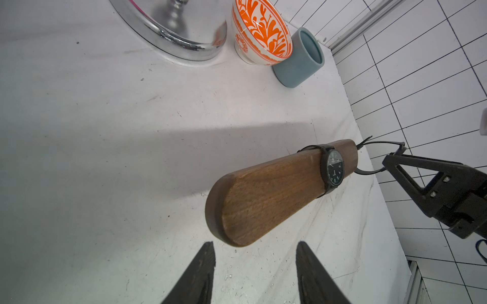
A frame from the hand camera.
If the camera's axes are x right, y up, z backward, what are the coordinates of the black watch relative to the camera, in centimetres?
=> (9.3, -1.3, -19.7)
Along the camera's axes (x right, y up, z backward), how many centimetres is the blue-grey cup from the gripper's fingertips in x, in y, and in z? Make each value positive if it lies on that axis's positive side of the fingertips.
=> (7.7, 19.2, -22.2)
